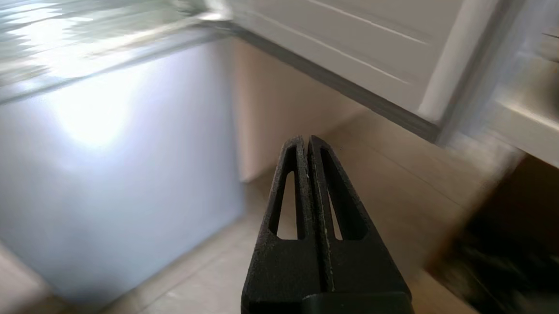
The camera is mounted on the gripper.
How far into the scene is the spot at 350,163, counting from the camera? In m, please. 1.493 m
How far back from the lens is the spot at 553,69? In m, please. 0.450 m
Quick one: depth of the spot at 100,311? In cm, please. 100.4 cm
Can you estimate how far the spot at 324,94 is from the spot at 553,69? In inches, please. 34.9 in
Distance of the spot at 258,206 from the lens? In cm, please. 129.3 cm
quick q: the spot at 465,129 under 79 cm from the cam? yes
